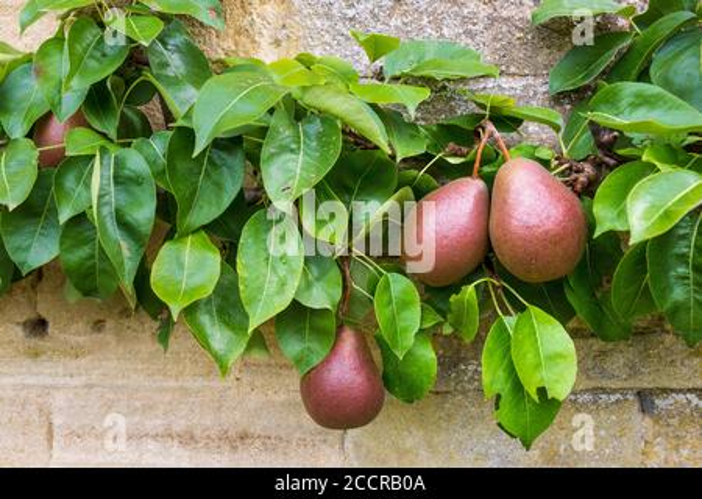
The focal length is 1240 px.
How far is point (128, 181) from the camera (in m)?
0.769
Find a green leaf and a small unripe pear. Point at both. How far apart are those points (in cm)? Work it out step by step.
Green leaf: pixel (124, 211), depth ≈ 76.6 cm
Small unripe pear: pixel (535, 223), depth ≈ 74.1 cm
Gap across the image ≈ 25.0 cm
Depth gap = 76.6 - 74.1 = 2.5 cm
Total distance = √(gap across the image² + depth gap²) = √(25.0² + 2.5²) = 25.1 cm
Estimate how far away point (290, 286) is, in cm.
75.5
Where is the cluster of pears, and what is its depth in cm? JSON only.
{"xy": [499, 223], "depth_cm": 75.2}
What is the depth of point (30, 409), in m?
0.908
